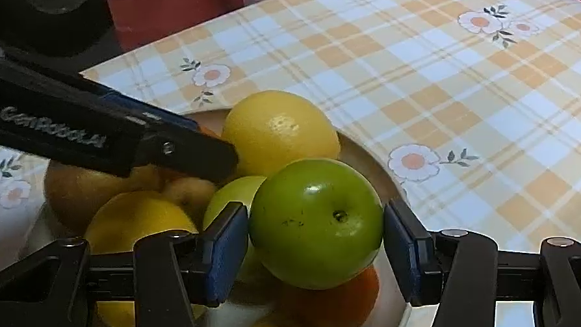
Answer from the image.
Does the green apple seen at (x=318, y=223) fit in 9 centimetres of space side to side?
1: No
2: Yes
2
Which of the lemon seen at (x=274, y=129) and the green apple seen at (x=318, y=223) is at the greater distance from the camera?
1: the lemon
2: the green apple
1
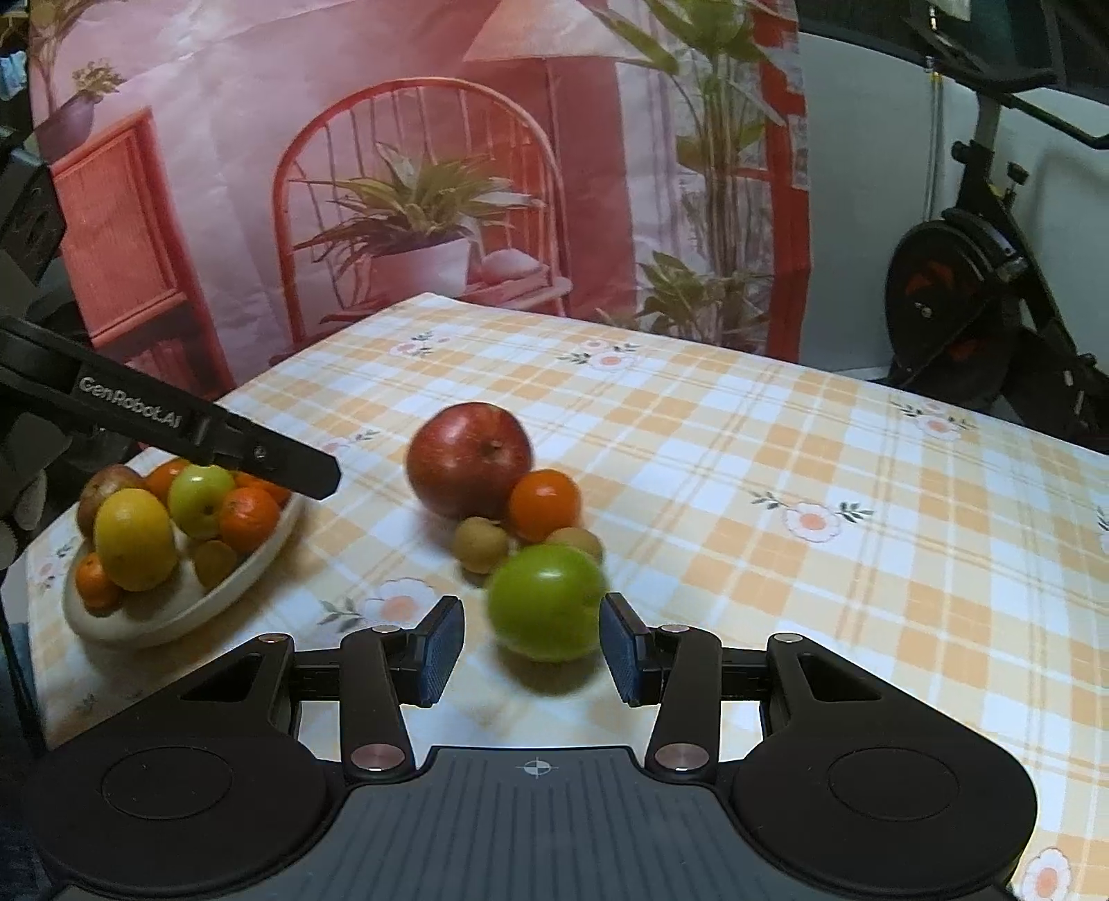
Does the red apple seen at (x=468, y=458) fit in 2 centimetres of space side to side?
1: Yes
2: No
2
